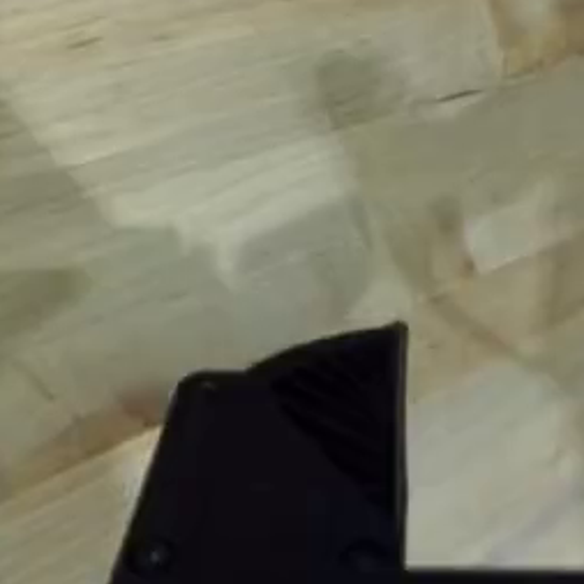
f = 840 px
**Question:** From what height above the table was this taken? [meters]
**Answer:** 0.32m

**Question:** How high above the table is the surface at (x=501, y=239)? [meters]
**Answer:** 0.00m

